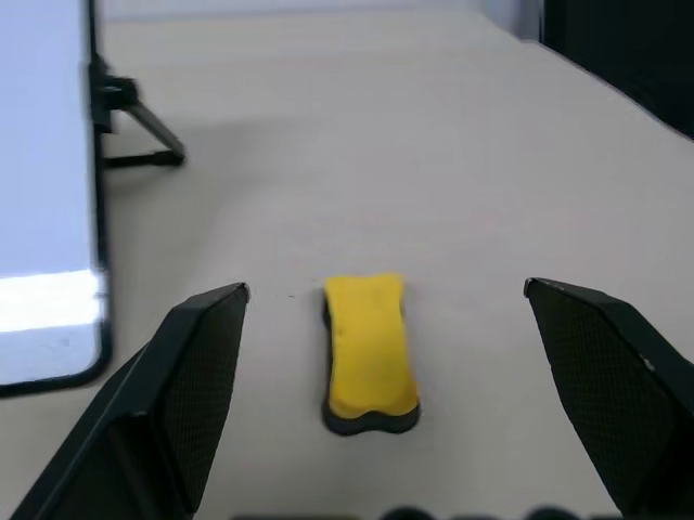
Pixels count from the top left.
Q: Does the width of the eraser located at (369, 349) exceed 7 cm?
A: No.
